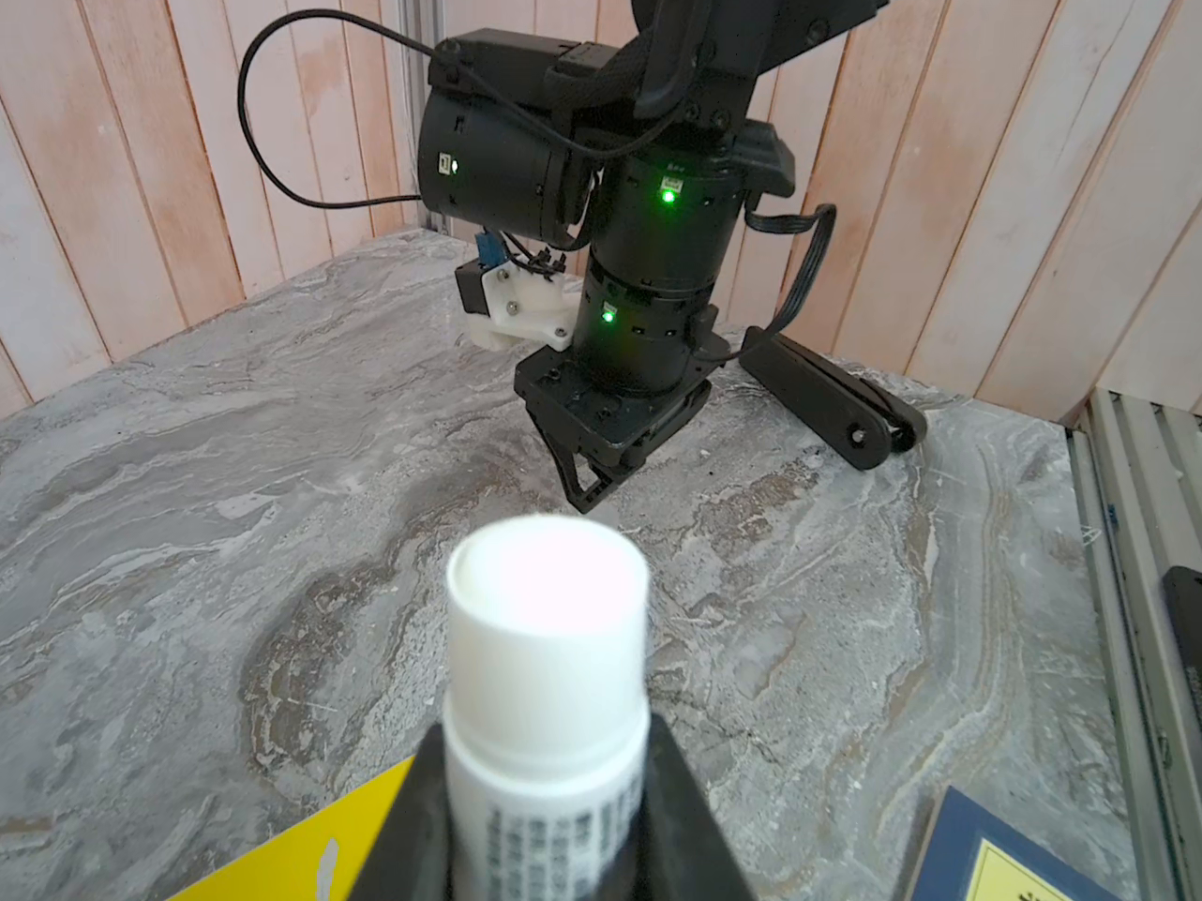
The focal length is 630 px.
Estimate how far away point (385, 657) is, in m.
0.334
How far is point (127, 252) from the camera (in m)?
0.536
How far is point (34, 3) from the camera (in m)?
0.440
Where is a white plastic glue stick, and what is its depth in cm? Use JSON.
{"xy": [545, 708], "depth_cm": 6.7}
